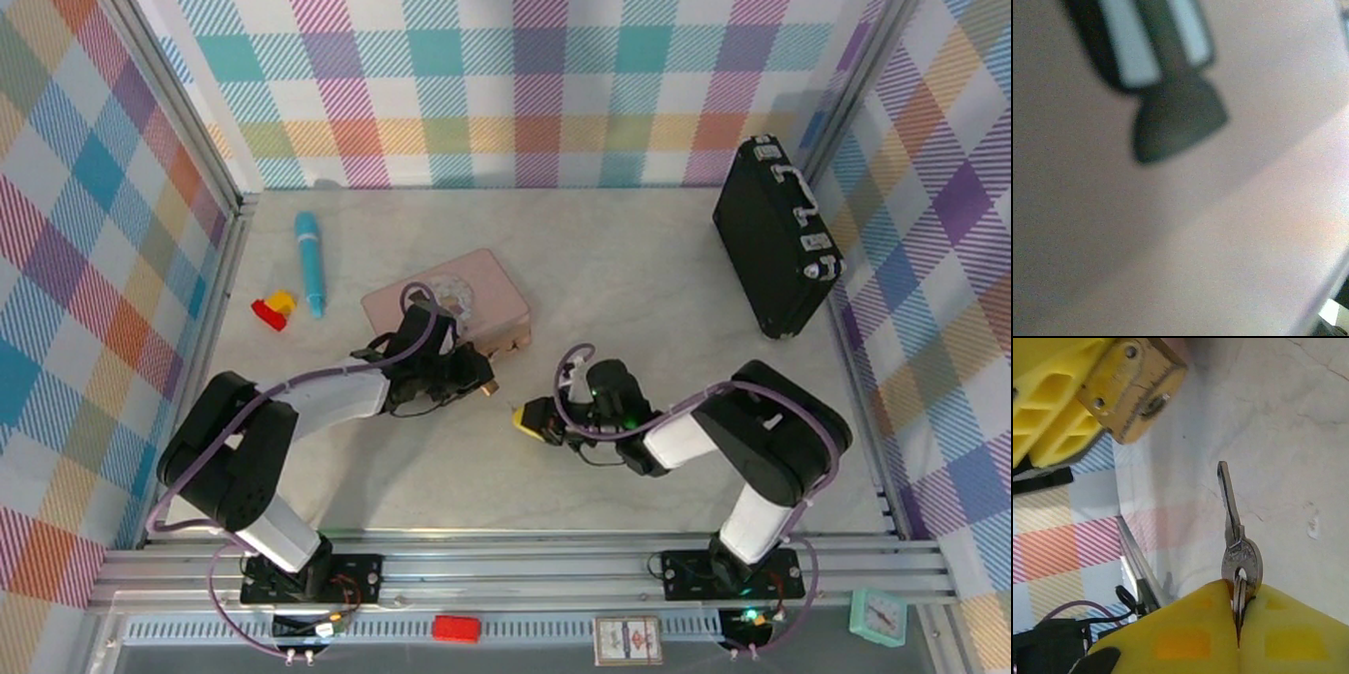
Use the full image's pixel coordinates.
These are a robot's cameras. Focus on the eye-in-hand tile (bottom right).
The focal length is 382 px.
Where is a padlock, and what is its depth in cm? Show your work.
Location: (1134, 387)
Endpoints: (1099, 423), (1163, 341)
Size in the image = √((1163 − 1099)² + (423 − 341)²) = 104 px
True size ≈ 2.9 cm
Depth = focal length × true size ÷ size in the image = 382 × 2.9 ÷ 104 = 10.7 cm
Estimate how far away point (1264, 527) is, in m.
0.161
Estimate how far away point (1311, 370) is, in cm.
11.8
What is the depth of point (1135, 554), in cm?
53.6
